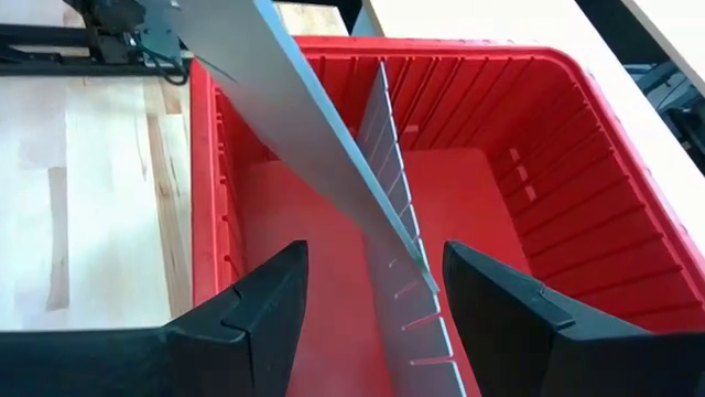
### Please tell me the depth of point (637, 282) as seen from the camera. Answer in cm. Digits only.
36.9

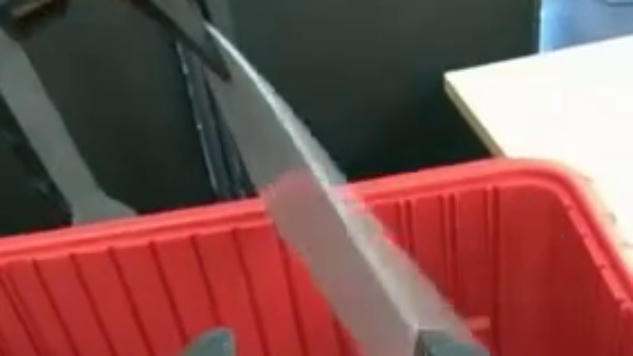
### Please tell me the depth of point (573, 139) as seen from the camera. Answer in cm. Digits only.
90.1

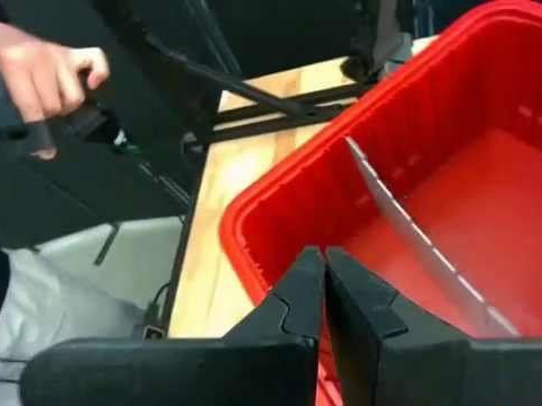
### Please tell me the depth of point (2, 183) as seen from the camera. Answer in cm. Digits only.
171.7

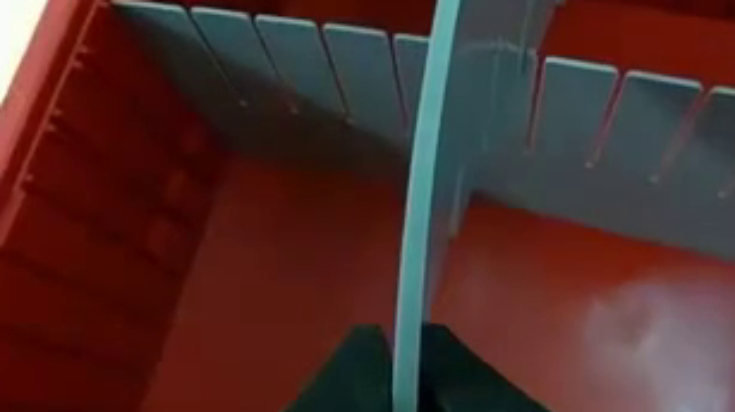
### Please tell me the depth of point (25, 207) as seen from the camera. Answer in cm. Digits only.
33.0

